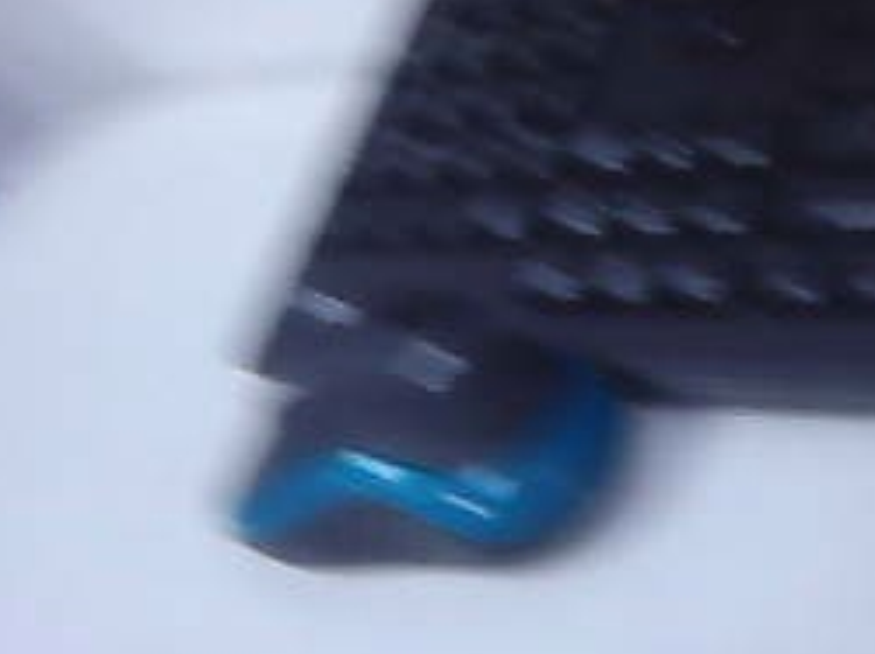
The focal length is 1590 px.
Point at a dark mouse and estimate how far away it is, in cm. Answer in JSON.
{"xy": [460, 442], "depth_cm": 32.4}
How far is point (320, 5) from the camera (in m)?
0.57
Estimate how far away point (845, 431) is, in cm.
33.5
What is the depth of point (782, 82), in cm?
37.6
